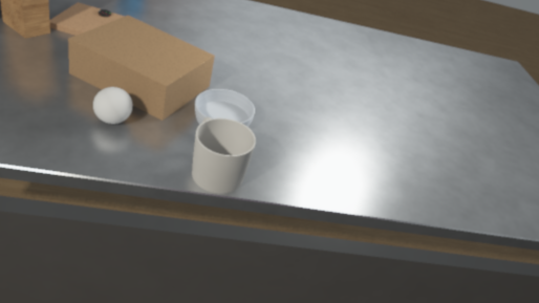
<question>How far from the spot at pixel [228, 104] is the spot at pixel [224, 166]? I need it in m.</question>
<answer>0.271</answer>
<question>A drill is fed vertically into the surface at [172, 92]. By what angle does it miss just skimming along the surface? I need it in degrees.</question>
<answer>0</answer>
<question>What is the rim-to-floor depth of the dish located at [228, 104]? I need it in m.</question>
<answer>0.028</answer>
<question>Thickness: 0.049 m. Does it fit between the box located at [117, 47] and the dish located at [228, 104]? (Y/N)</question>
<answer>N</answer>
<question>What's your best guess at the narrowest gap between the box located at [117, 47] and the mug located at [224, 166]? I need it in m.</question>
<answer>0.094</answer>
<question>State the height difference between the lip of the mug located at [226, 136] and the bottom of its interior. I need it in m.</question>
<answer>0.086</answer>
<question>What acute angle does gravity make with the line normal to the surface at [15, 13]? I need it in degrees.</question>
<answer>90</answer>
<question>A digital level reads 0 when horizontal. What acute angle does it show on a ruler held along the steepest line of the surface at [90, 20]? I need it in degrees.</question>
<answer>0</answer>
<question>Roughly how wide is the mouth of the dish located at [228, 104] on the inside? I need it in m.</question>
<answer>0.117</answer>
